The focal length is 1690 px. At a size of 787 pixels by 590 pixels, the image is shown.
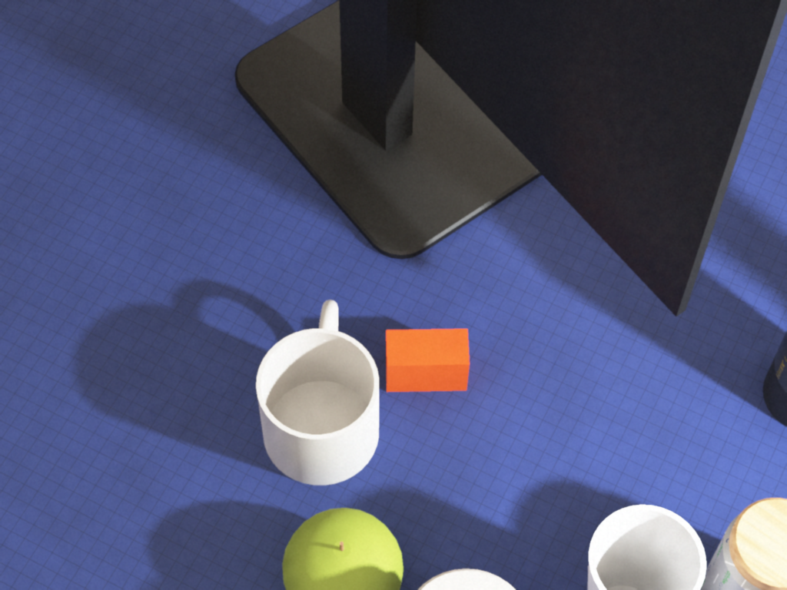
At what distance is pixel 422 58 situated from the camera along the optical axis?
1304mm

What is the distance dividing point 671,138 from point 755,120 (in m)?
0.363

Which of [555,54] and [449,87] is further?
[449,87]

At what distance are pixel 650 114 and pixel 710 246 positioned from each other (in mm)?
302

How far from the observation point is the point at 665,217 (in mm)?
1009

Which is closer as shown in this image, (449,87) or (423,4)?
(423,4)

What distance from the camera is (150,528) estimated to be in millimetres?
1127

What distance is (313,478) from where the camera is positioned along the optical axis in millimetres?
1134

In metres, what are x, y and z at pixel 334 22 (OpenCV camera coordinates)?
(-0.046, -0.213, 1.320)

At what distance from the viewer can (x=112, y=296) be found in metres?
1.212

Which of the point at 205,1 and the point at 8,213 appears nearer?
the point at 8,213

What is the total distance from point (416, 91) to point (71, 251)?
28.6 cm

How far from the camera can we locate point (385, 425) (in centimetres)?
116.5

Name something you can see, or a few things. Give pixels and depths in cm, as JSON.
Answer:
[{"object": "mug", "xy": [319, 402], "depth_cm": 116.9}]

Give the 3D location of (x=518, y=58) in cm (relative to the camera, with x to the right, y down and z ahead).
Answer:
(7.8, -14.8, 105.5)

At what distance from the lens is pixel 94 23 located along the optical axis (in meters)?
1.329

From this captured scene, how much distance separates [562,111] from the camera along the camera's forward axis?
1.045 meters

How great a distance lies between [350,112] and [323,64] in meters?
0.050
